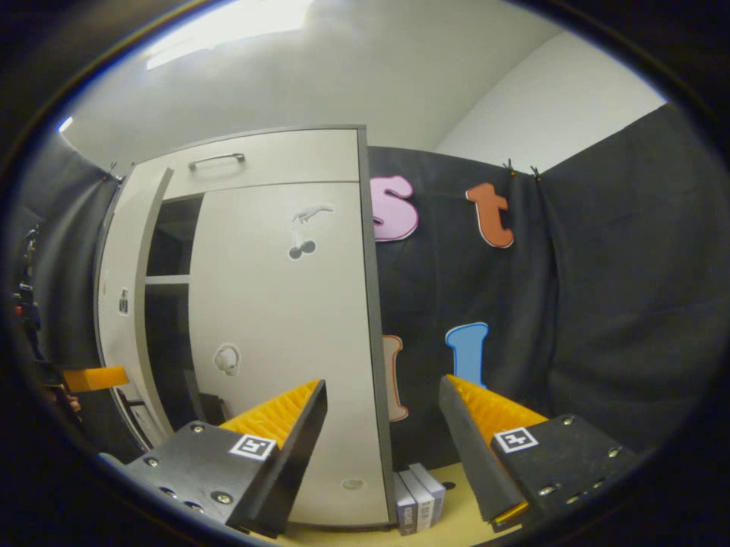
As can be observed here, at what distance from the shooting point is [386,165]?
2.422 ft

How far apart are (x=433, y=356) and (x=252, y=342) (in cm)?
47.8

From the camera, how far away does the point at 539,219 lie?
0.75 m

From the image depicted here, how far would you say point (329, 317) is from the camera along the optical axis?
0.920ft

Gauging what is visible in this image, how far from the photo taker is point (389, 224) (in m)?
0.65

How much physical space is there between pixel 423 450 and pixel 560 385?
0.54 m

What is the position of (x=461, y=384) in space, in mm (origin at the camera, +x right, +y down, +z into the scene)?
(55, 73, 120)

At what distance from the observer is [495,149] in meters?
1.27

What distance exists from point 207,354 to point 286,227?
21.4 centimetres

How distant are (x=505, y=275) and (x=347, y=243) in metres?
0.58

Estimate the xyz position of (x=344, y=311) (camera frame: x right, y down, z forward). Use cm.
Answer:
(-2.5, 5.0, 28.4)

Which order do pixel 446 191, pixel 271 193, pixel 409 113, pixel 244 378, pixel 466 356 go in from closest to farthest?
pixel 244 378 → pixel 271 193 → pixel 466 356 → pixel 446 191 → pixel 409 113

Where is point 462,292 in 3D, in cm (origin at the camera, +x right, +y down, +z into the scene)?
(26.8, 6.0, 63.2)

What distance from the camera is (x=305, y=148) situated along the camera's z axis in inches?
14.03

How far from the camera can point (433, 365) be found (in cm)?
58.2

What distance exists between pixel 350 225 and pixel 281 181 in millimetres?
138

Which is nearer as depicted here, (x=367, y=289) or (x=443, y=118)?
(x=367, y=289)

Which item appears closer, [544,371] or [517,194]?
[544,371]

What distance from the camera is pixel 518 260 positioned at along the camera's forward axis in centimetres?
68.4

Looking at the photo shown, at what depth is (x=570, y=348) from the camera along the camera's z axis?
574 millimetres

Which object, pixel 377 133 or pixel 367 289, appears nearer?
pixel 367 289

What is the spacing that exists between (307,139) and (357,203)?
0.619 ft

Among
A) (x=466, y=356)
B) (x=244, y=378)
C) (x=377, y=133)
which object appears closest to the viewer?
(x=244, y=378)
